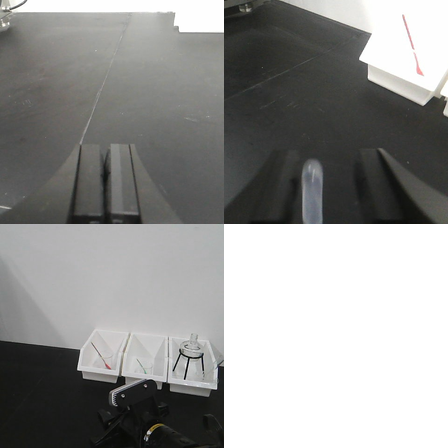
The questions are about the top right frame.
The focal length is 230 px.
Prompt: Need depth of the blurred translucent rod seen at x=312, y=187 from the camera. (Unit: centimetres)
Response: The camera is 31.0cm from the blurred translucent rod seen at x=312, y=187.

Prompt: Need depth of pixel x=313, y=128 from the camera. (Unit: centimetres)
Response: The camera is 39.7cm from pixel x=313, y=128.

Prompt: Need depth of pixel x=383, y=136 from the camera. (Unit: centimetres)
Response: The camera is 38.8cm from pixel x=383, y=136.

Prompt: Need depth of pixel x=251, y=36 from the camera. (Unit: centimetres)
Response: The camera is 68.5cm from pixel x=251, y=36.

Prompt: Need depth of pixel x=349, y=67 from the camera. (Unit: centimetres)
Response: The camera is 56.0cm from pixel x=349, y=67.

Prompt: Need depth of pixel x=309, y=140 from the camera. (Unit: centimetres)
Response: The camera is 37.5cm from pixel x=309, y=140.

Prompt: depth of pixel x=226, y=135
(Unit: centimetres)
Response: The camera is 37.9cm from pixel x=226, y=135.

